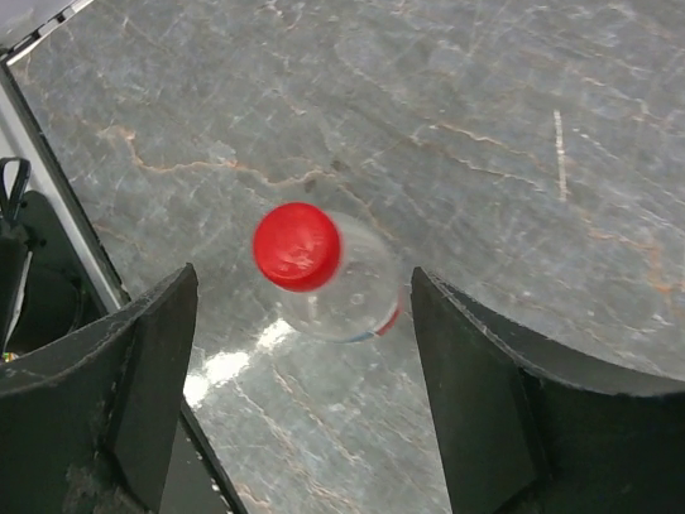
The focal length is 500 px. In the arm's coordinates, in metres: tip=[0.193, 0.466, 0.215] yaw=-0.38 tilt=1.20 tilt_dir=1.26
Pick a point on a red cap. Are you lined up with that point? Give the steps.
Red cap: pixel (297, 241)
Where the gripper would land if it went straight down: (337, 313)
Error right in the picture ≈ -0.006 m
Error up in the picture ≈ 0.018 m
Picture right, in the arm's axes = (cos(yaw), sin(yaw)) = (cos(-0.38), sin(-0.38)) = (0.929, -0.371)
Picture up, in the arm's axes = (-sin(yaw), cos(yaw)) = (0.371, 0.929)
Move = error right × picture right + error up × picture up = -0.006 × (0.929, -0.371) + 0.018 × (0.371, 0.929) = (0.001, 0.019) m
Goal = tip + move = (0.193, 0.466) + (0.001, 0.019) = (0.194, 0.485) m
Distance to move = √(0.001² + 0.019²) = 0.019 m
Lined up (within 0.02 m)? 0.019 < 0.02, so yes
